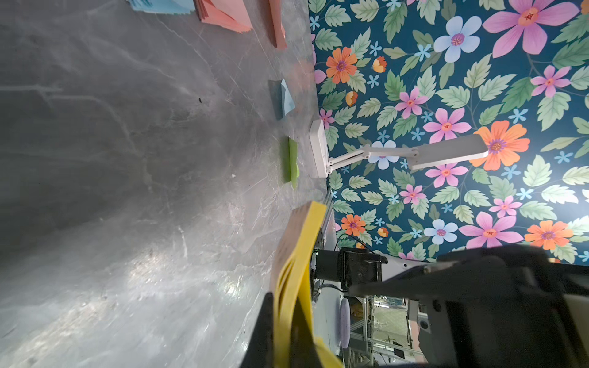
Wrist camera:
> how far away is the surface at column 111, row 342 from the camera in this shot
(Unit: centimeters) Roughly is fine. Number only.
12
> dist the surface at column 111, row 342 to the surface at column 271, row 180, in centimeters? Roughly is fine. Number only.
23
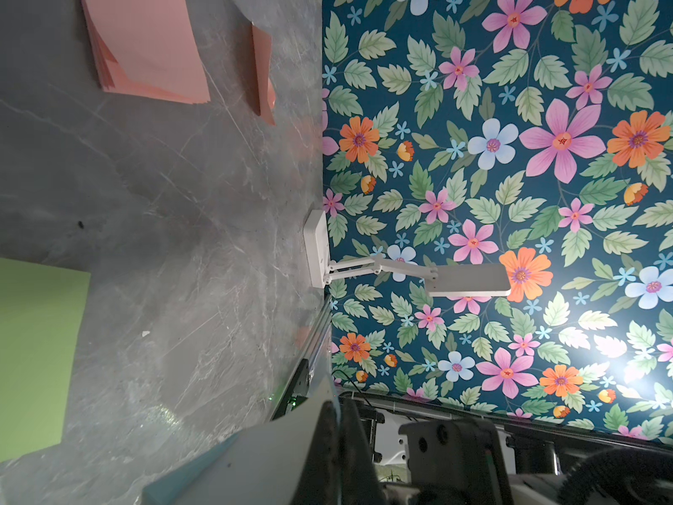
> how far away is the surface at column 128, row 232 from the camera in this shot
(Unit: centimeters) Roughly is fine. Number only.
18
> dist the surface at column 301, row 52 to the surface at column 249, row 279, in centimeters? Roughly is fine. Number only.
33
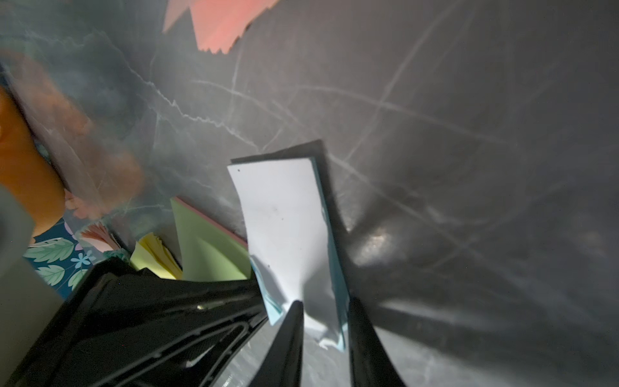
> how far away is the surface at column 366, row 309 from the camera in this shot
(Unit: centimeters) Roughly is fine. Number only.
9
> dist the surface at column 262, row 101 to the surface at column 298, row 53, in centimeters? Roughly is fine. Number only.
2
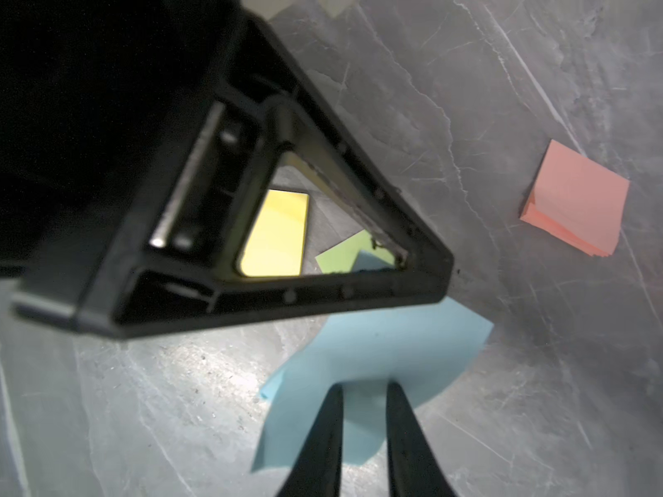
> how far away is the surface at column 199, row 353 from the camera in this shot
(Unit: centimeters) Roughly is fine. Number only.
23
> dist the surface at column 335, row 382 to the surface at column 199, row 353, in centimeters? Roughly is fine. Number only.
17
